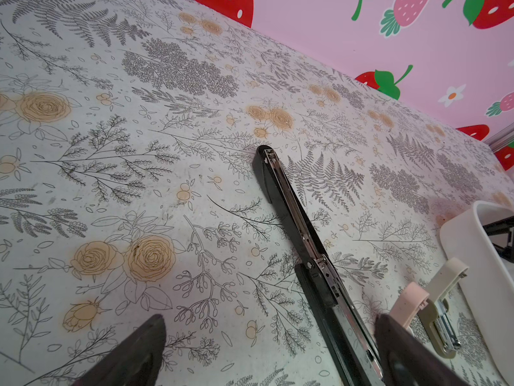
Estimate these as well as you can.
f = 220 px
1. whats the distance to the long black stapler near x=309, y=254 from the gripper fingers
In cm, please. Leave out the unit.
13.4
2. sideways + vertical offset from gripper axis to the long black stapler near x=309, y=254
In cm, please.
4.0 right, 5.7 down
